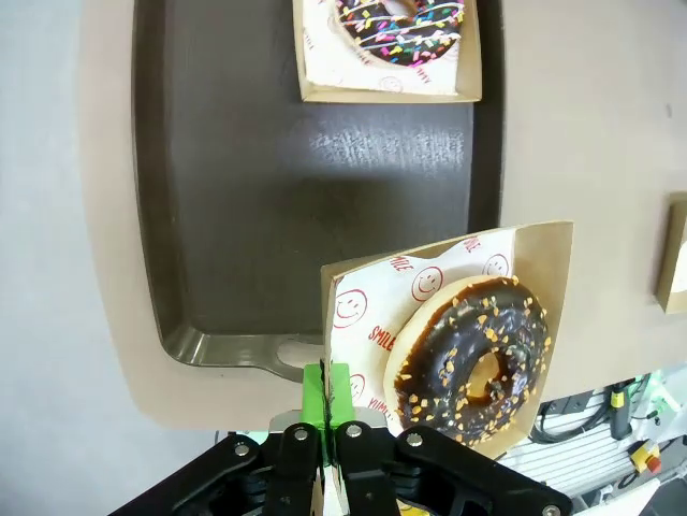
Distance of the paper-lined box at (370, 312) from the lens (cm)?
=> 15.6
From the paper-lined box at (370, 312), how far is the point at (485, 97) (cm)?
=> 22.4
need distance the point at (458, 82) to the point at (215, 92)
In cm, please.
=> 19.2
Find the depth of the point at (303, 256). In cm, please.
=> 32.5
Along the viewing direction, how far away is the point at (458, 82) (cm)?
=> 27.3
How far back from the lens is the point at (516, 195) (cm)?
=> 32.9
